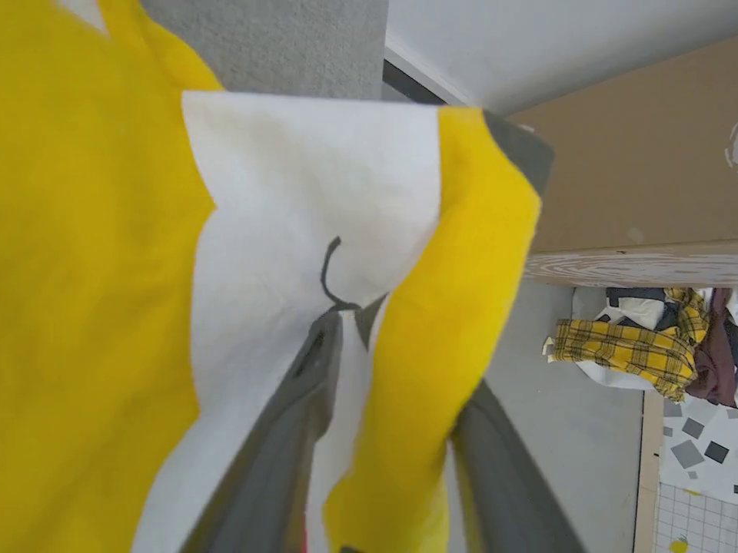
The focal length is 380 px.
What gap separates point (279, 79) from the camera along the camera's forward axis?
152 mm

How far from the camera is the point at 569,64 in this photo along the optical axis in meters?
0.481

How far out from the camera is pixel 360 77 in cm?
18.3

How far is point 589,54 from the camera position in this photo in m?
0.461

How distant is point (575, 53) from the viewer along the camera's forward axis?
463 millimetres

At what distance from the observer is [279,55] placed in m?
0.153

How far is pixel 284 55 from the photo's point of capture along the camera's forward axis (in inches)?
6.07

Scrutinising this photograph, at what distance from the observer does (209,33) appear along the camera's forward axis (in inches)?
5.35
